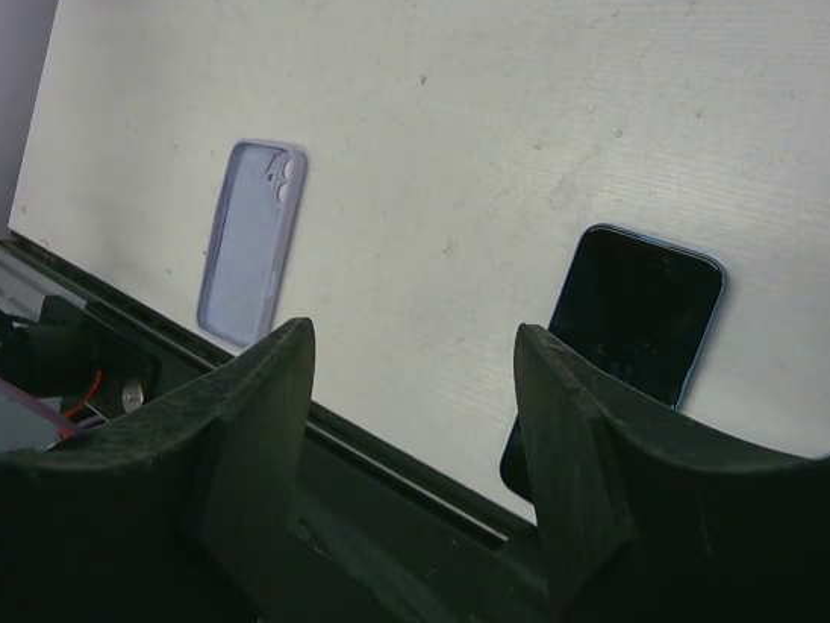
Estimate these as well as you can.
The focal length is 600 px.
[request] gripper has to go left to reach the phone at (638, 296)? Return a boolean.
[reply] False
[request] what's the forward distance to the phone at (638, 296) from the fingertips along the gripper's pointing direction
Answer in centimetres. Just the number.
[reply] 8.4
